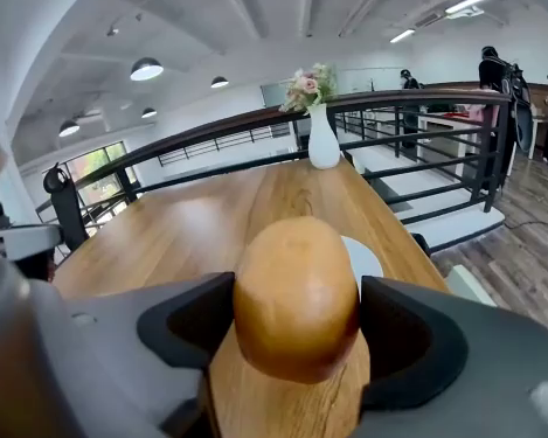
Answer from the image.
How much farther off is the spot at pixel (351, 77) than the spot at pixel (252, 263)? Tell me briefly.
393.2 centimetres.
dist the spot at pixel (252, 263) to the spot at pixel (444, 98)? Tell me briefly.
Roughly 102.0 centimetres in a straight line.
I want to know how far the spot at pixel (161, 209) is from the camera. Tell me briefly.
57.2 centimetres, roughly.
The spot at pixel (356, 28) — depth? Tell me briefly.
About 292.6 centimetres.
which one is more distant the spot at pixel (316, 25) or the spot at pixel (216, 187)
Answer in a sentence.
The more distant is the spot at pixel (316, 25).
Find the distance between the spot at pixel (444, 98) and the camera. Tell me briefly.
46.2 centimetres, roughly.
